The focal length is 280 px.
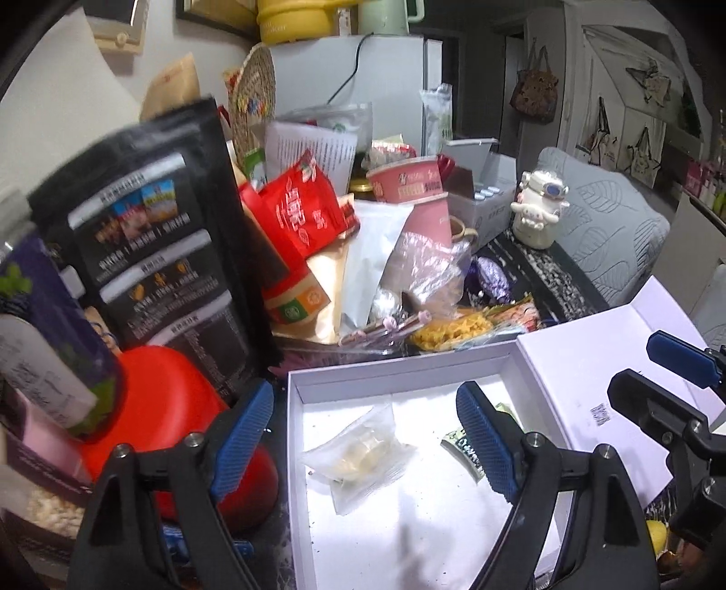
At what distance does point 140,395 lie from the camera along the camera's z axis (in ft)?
0.34

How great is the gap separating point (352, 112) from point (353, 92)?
439mm

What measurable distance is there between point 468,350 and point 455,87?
3.77 metres

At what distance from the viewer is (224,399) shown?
21.1 cm

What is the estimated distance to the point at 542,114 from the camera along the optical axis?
127.9cm

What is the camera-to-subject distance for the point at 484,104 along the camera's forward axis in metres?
2.29

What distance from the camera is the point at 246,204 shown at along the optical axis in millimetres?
172

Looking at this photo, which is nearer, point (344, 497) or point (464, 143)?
point (344, 497)

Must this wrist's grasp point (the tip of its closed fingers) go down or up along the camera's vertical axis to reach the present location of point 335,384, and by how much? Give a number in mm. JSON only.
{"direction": "down", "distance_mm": 35}

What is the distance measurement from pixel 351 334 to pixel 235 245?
13.5 cm

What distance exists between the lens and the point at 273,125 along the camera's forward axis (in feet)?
1.03

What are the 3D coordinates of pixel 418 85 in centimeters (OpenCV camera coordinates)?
(16.4, -64.0, 60.3)

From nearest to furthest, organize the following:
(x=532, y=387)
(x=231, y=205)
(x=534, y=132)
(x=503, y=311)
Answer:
(x=231, y=205) → (x=532, y=387) → (x=503, y=311) → (x=534, y=132)

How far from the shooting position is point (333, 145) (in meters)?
0.31

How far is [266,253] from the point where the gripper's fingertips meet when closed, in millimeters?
119

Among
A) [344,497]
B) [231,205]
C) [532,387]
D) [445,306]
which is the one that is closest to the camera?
[231,205]

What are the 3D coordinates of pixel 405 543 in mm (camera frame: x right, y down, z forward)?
(36, 192, 163)

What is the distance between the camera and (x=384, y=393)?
0.27 meters

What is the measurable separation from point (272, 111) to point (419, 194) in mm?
421

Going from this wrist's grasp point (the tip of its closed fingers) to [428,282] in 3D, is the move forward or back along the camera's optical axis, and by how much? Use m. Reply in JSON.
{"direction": "forward", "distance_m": 0.087}

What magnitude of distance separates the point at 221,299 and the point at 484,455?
0.18 meters

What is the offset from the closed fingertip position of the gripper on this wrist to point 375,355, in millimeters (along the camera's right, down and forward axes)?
(13, 9, 122)

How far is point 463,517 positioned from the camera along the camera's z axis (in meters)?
0.17

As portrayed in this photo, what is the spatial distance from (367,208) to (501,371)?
0.23 meters

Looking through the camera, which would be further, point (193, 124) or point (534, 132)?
point (534, 132)

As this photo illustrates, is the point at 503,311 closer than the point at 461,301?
Yes

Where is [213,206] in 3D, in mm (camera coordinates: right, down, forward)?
(-96, -65, 153)
